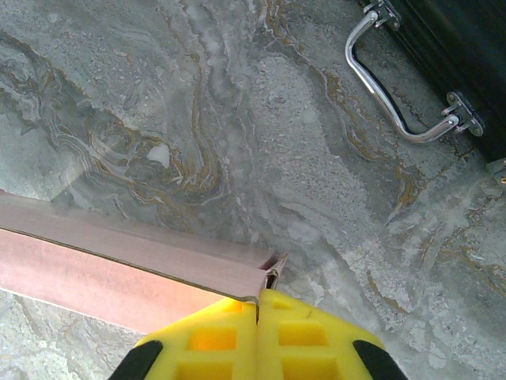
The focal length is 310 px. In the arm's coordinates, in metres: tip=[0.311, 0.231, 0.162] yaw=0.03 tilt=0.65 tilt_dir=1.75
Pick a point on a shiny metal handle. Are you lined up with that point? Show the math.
Shiny metal handle: at (451, 122)
Going straight down, the gripper lands at: (279, 275)
Gap right in the image ≈ 0.120 m
Gap up in the image ≈ 0.099 m
Image right, in the arm's axes = (cos(yaw), sin(yaw)) = (cos(0.03), sin(0.03)) = (1.000, 0.030)
Image up, in the arm's axes = (-sin(yaw), cos(yaw)) = (-0.030, 1.000)
Move = gap right · image right + gap up · image up = 0.120 · (1.000, 0.030) + 0.099 · (-0.030, 1.000) = (0.117, 0.103) m
Goal = tip + move = (0.311, 0.231) + (0.117, 0.103) = (0.428, 0.334) m
Length of the move = √(0.117² + 0.103²) = 0.156 m
Lined up (within 0.02 m)? 0.156 ≥ 0.02, so no
